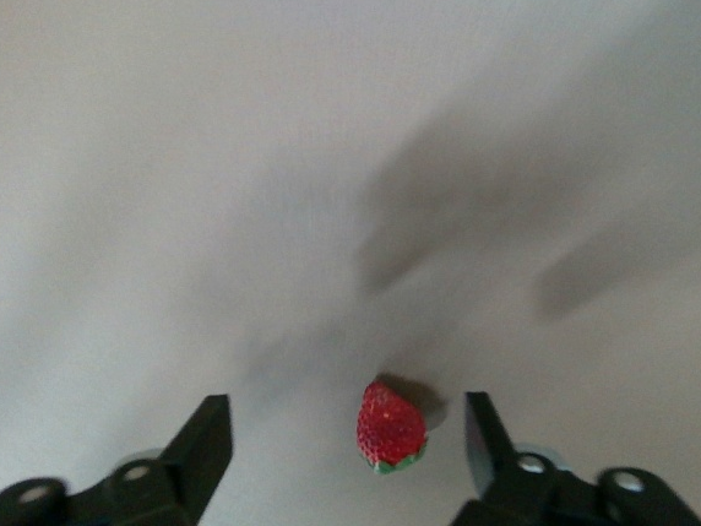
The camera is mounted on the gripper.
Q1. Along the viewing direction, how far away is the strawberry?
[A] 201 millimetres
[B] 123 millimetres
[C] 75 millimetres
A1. [A] 201 millimetres

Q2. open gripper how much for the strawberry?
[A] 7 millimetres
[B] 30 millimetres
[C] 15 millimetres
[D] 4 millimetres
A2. [B] 30 millimetres

